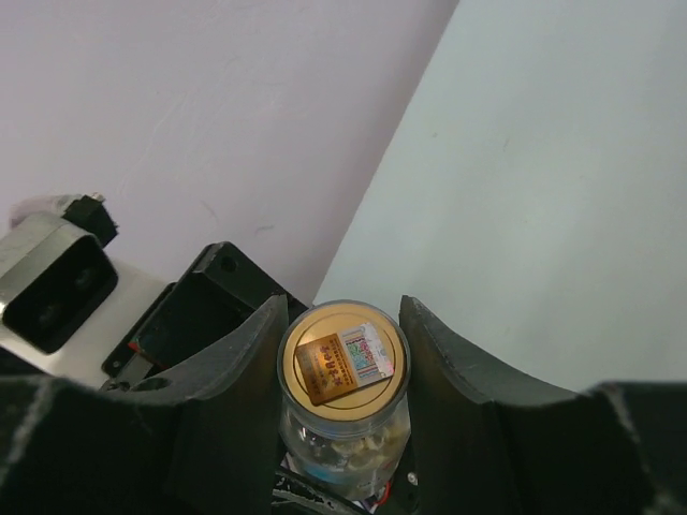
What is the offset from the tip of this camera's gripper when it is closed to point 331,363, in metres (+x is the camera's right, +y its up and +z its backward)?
(-0.004, -0.014, 0.024)

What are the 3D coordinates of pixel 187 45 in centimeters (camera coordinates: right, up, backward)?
(-22.9, 30.5, -59.2)

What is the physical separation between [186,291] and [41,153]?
1.569 ft

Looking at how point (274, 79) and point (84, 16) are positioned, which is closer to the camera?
point (84, 16)

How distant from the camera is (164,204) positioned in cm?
62.0

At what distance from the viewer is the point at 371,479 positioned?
160 millimetres

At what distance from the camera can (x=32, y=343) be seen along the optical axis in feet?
0.53

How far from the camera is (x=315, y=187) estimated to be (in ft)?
2.44

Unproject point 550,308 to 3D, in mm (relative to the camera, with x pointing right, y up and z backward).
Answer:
(201, -48, -415)

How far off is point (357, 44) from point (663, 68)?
1.553ft

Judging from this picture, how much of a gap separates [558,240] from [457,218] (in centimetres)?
14.7

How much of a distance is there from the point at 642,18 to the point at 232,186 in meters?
0.57

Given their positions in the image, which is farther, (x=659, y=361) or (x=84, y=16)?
(x=84, y=16)

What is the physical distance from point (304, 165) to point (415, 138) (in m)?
0.20

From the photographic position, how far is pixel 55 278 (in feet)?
0.53

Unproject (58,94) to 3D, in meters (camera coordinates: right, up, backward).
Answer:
(-0.367, 0.209, -0.525)

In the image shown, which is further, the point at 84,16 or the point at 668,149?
the point at 84,16

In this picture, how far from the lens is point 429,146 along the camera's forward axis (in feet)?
2.18

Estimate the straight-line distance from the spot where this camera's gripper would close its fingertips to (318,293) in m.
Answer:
0.60

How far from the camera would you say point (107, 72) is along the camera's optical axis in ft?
1.80

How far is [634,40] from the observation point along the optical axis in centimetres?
45.4

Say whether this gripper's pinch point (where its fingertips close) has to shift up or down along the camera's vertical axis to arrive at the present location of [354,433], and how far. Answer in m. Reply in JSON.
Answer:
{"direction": "down", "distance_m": 0.036}

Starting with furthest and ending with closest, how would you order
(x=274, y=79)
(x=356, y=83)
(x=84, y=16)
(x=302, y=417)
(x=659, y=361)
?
(x=356, y=83), (x=274, y=79), (x=84, y=16), (x=659, y=361), (x=302, y=417)

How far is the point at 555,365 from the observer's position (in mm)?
389

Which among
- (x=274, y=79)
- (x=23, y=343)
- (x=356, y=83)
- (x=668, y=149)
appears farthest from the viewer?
(x=356, y=83)

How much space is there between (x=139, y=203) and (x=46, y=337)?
0.48 meters

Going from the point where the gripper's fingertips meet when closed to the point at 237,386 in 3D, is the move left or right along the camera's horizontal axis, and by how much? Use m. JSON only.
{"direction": "left", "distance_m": 0.020}
